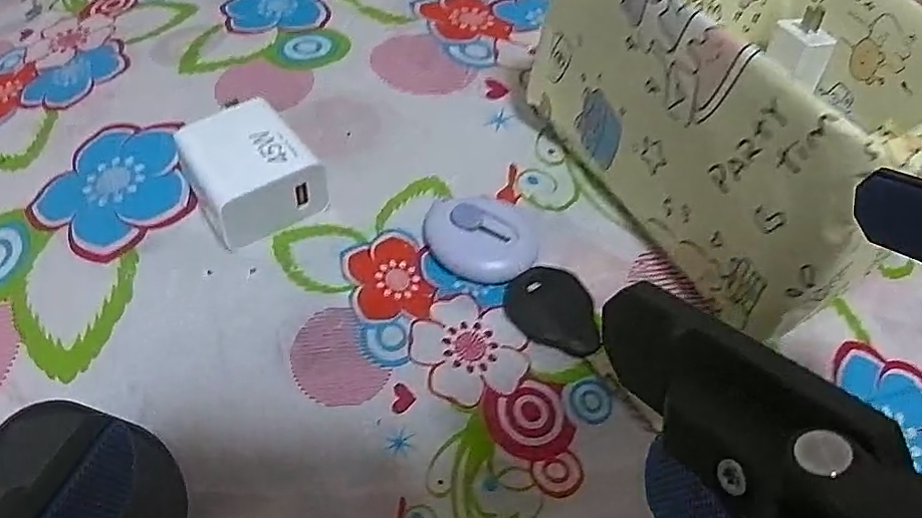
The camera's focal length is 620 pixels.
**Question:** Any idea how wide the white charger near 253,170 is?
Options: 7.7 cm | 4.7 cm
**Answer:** 4.7 cm

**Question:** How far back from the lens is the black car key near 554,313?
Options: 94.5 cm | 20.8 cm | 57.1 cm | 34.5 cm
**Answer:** 20.8 cm

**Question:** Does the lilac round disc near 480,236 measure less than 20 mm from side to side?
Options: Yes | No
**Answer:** No

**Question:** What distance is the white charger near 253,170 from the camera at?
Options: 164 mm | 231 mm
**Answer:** 231 mm

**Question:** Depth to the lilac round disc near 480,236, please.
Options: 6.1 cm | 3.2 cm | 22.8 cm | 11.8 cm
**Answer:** 22.8 cm

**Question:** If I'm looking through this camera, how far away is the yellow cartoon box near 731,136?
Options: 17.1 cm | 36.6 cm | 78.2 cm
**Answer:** 17.1 cm

